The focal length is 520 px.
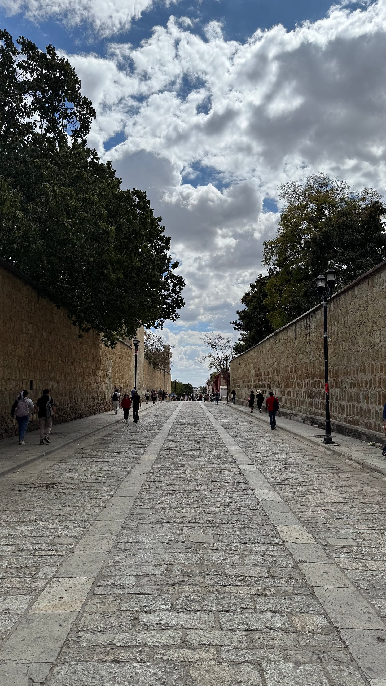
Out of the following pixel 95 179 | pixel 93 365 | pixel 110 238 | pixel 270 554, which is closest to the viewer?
pixel 270 554

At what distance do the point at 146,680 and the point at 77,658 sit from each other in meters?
0.48

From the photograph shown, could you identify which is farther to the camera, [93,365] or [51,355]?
[93,365]

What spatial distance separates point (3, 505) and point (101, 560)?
2.97 metres

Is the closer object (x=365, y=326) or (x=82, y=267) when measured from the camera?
(x=365, y=326)

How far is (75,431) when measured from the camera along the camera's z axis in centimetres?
1745

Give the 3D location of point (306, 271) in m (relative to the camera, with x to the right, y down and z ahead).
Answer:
(9.22, -5.76, 41.97)

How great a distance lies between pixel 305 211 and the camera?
43188 mm

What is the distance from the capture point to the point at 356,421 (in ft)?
50.3

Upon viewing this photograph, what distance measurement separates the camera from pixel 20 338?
1602cm

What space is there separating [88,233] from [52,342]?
7.20 metres

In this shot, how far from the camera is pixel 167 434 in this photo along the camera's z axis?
56.8 feet

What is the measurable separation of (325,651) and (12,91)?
46.5 feet

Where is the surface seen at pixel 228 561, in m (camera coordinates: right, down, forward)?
(0.32, 1.96, 4.65)

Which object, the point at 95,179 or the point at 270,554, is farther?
the point at 95,179

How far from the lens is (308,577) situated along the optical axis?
14.1 feet

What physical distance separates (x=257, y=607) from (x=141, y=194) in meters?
16.4

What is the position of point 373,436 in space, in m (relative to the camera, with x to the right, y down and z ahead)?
(4.77, 2.47, 13.68)

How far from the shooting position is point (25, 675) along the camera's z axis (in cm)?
283

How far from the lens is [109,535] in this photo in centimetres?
541

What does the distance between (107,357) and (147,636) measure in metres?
28.5

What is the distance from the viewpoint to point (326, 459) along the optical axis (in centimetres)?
1177

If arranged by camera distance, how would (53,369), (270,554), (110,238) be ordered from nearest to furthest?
(270,554) < (110,238) < (53,369)
